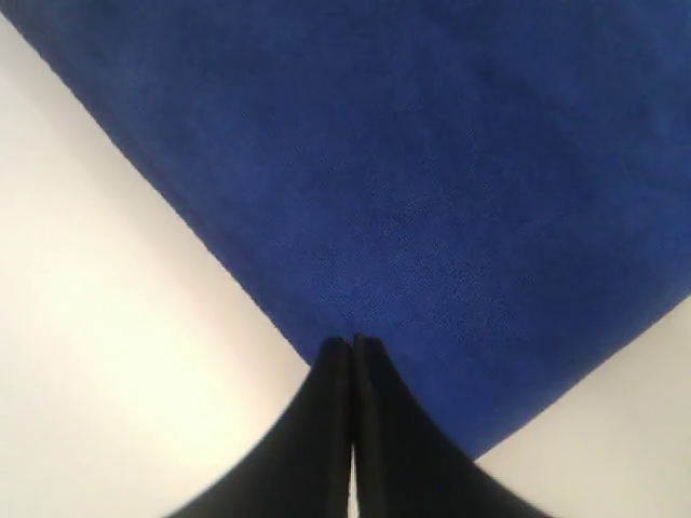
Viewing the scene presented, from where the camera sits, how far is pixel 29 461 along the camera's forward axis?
7.92 inches

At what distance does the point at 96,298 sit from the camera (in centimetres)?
19.5

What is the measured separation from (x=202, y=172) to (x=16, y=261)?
0.245 ft

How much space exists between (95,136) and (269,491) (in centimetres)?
15.7

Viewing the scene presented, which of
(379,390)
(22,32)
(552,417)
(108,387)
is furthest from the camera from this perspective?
(552,417)

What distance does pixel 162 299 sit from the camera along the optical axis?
0.199 m

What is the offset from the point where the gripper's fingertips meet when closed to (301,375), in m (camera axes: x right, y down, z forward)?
(-0.018, 0.025, 0.095)

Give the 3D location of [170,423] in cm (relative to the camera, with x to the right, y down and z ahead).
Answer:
(-6.7, 7.3, 20.8)

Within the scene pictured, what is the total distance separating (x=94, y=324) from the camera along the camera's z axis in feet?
0.644

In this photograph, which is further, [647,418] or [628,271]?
[647,418]

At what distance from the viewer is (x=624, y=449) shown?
9.69 inches

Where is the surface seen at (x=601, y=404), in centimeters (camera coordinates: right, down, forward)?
(11.6, 7.6, 24.0)

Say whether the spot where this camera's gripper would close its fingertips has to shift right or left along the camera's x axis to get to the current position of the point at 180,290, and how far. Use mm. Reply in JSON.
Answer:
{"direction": "left", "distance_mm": 63}

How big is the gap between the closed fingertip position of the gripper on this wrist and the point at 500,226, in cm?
10.3

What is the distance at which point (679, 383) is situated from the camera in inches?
9.65

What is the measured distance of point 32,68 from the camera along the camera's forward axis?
0.177 meters

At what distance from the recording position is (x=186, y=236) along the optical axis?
0.646ft

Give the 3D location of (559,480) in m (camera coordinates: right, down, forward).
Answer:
(0.098, 0.111, 0.243)

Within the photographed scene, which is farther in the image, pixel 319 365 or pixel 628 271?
pixel 628 271

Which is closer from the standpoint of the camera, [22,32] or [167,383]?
[22,32]

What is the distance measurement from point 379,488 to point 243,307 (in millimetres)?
148

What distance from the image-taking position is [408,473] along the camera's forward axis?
6.8 centimetres

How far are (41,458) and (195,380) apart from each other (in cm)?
6.3

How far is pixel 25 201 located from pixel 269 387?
4.39 inches

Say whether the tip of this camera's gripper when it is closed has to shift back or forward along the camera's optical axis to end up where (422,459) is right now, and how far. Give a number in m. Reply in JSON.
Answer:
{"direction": "back", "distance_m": 0.048}

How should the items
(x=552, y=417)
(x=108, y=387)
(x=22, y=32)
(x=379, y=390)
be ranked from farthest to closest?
(x=552, y=417), (x=108, y=387), (x=22, y=32), (x=379, y=390)
